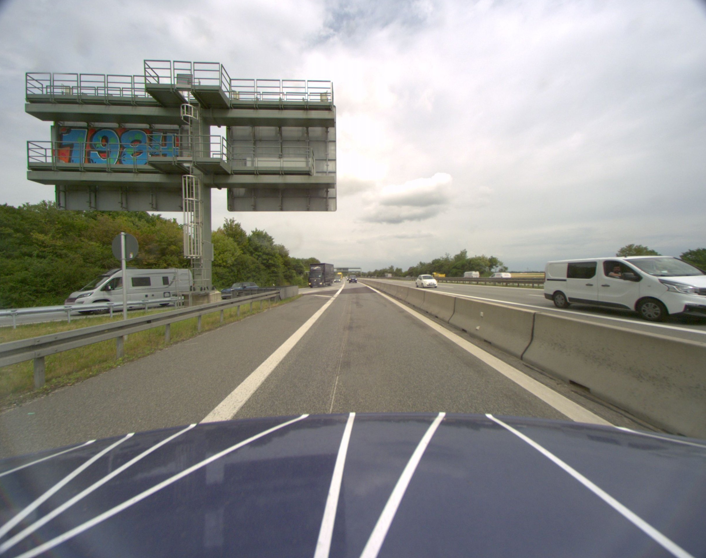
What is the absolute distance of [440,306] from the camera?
9.21m

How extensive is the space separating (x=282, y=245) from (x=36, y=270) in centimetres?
3398

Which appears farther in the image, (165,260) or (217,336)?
(165,260)

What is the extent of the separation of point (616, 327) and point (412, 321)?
568 centimetres

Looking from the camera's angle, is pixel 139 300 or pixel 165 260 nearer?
pixel 139 300

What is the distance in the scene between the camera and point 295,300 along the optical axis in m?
18.6

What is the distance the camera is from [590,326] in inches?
303

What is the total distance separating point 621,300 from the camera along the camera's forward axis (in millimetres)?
8500

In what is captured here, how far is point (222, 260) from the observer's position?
32235mm

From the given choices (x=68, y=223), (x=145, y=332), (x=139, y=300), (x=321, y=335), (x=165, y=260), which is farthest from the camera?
(x=165, y=260)

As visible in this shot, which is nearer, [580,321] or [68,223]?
[580,321]

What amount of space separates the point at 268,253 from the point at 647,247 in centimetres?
8778

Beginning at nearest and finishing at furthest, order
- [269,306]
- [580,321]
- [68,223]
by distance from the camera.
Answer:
[580,321], [269,306], [68,223]

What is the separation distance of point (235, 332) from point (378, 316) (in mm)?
5278

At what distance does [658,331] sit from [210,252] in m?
16.7

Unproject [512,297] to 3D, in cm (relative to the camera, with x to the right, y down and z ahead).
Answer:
(998, 116, 1667)

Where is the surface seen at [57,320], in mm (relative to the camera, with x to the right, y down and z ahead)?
(-14699, 2045, 13134)

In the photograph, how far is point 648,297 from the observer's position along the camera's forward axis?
8.56 metres

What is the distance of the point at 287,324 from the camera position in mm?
9496

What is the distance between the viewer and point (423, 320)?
9426 millimetres

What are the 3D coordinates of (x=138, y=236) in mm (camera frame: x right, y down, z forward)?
(-20985, -4135, 25880)

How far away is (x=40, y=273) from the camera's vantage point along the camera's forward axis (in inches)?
712

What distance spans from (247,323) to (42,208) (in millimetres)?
42066
